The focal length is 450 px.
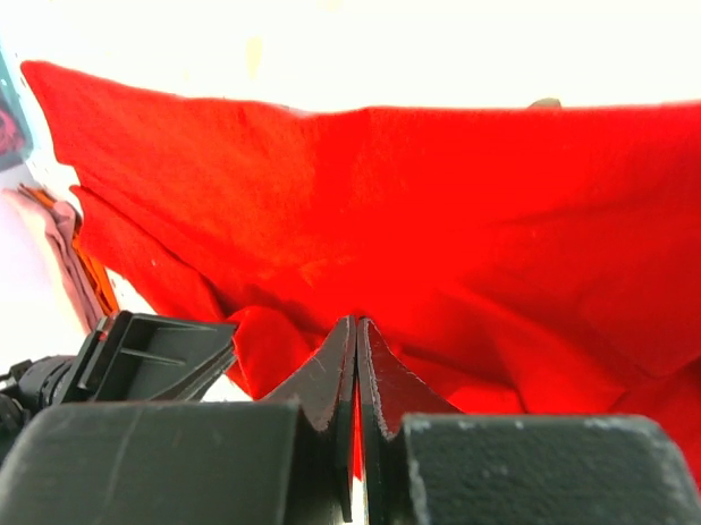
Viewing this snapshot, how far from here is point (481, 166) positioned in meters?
0.133

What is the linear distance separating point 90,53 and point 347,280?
0.300 m

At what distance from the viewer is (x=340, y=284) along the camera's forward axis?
21.8 cm

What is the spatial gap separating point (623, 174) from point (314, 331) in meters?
0.193

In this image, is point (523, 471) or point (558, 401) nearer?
point (523, 471)

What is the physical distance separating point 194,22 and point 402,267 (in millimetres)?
170

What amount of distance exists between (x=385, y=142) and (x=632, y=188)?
82 mm

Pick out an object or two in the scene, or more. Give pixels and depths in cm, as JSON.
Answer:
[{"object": "red cloth", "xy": [359, 265], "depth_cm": 20.0}]

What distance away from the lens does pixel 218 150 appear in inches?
10.19

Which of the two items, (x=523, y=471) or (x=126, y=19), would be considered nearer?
(x=523, y=471)

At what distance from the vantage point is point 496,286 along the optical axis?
0.499 feet

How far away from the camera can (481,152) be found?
132 millimetres

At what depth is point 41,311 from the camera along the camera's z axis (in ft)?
2.871

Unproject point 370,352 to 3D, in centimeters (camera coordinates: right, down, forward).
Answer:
(0.5, 2.2, 10.8)

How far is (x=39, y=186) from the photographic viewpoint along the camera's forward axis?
0.731m

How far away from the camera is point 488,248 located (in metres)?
0.147

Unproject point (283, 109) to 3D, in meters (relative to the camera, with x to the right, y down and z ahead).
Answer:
(-0.030, -0.069, 0.204)

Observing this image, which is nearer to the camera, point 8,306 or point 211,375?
point 211,375
